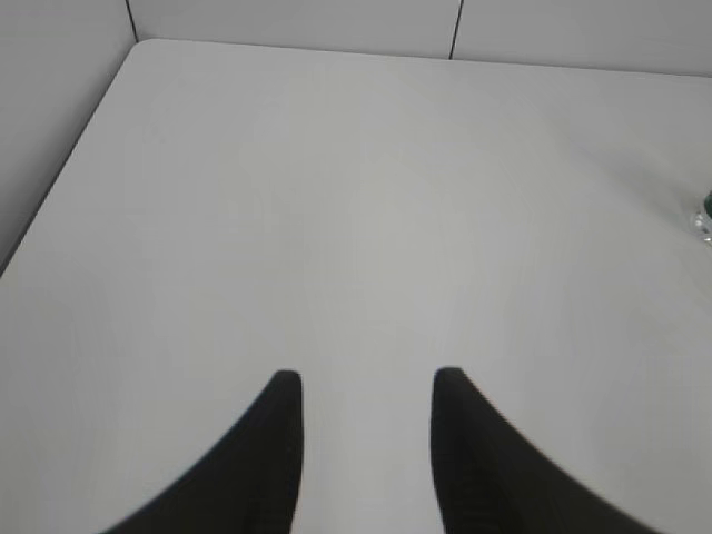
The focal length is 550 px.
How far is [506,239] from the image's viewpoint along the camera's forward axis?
464mm

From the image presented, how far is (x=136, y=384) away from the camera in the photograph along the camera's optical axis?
1.187 feet

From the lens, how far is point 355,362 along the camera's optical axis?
0.379m

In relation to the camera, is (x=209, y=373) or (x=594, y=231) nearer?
(x=209, y=373)

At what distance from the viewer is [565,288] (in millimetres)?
431

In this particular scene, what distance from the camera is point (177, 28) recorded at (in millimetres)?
654

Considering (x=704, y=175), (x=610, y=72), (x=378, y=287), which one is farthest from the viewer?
(x=610, y=72)

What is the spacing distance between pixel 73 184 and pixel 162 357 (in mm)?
208

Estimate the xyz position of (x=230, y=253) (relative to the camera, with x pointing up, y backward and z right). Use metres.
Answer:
(-0.003, -0.440, -0.101)

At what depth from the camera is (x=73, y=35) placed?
0.536m

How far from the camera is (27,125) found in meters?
0.478

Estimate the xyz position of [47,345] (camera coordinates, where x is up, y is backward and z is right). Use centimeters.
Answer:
(-6.6, -37.8, -21.1)

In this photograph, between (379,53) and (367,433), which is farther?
(379,53)

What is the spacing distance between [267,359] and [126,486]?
0.363ft

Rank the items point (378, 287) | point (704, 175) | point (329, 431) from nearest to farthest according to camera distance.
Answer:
point (329, 431)
point (378, 287)
point (704, 175)

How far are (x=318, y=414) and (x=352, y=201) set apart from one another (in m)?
0.201

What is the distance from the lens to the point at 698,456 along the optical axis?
34.6 cm

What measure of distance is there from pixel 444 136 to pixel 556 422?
0.999 feet

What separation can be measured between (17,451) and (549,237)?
413mm

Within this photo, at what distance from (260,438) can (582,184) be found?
0.493 meters

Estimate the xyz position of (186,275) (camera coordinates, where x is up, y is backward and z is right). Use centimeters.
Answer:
(-2.0, -42.4, -13.1)

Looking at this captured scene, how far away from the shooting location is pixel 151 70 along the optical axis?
0.613 metres

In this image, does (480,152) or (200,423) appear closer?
(200,423)
